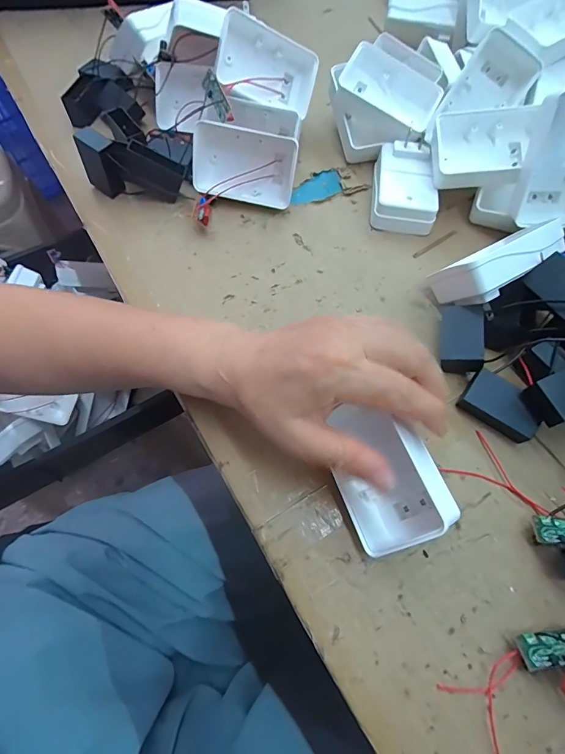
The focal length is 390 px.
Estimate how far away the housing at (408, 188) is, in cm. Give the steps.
Edges: (404, 141), (404, 233)
Real size ≈ 8.3 cm
Size in the image = 233 − 141 = 92 px
Depth = focal length × real size / size in the image = 390 × 8.3 / 92 = 35.2 cm
